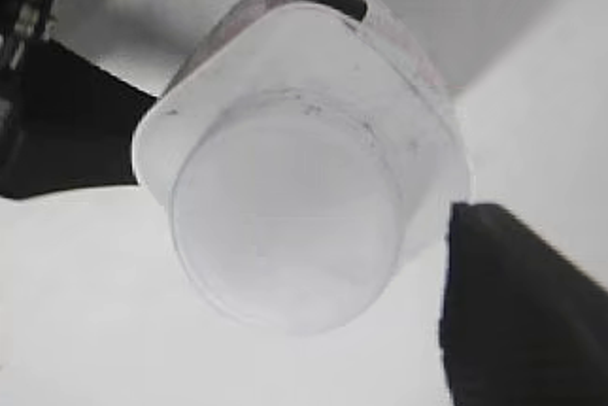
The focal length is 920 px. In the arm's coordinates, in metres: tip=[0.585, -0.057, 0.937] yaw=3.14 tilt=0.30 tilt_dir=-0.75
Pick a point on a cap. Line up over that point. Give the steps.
Cap: pixel (286, 210)
Spot straight below the gripper: (266, 179)
Gap right in the image ≈ 0.003 m
Gap up in the image ≈ -0.006 m
Image right, in the arm's axes = (cos(yaw), sin(yaw)) = (cos(3.14), sin(3.14)) = (-1.000, 0.002)
Image up, in the arm's axes = (-sin(yaw), cos(yaw)) = (-0.002, -1.000)
Move = gap right · image right + gap up · image up = 0.003 · (-1.000, 0.002) + (-0.006) · (-0.002, -1.000) = (-0.003, 0.006) m
Target = tip + move = (0.585, -0.057) + (-0.003, 0.006) = (0.582, -0.051) m
Distance to move = √((-0.003)² + 0.006²) = 0.007 m
Lined up to begin with (within 0.02 m)? 0.007 < 0.02, so yes
